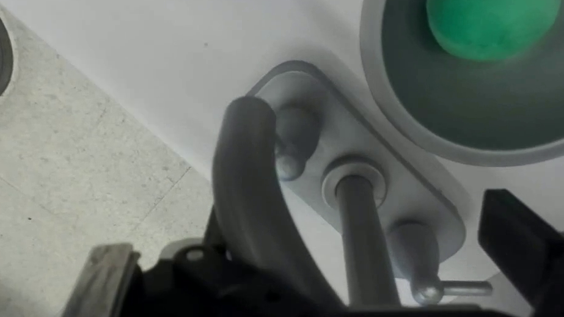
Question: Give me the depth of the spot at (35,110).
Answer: 90.4 cm

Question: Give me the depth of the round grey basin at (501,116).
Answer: 26.3 cm

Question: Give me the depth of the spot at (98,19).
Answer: 26.2 cm

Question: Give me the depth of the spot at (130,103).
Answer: 28.2 cm

